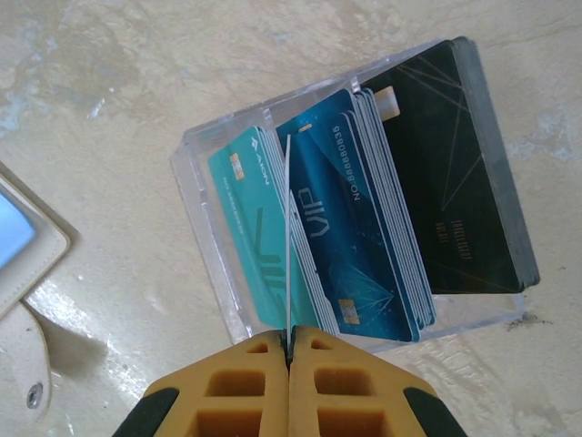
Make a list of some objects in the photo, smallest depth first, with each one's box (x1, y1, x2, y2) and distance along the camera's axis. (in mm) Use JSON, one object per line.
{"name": "black card", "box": [363, 38, 539, 294], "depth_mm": 120}
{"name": "blue card", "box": [277, 90, 419, 341], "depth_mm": 135}
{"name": "teal card", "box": [209, 127, 319, 329], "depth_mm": 150}
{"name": "clear plastic tray", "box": [172, 42, 524, 351], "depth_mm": 193}

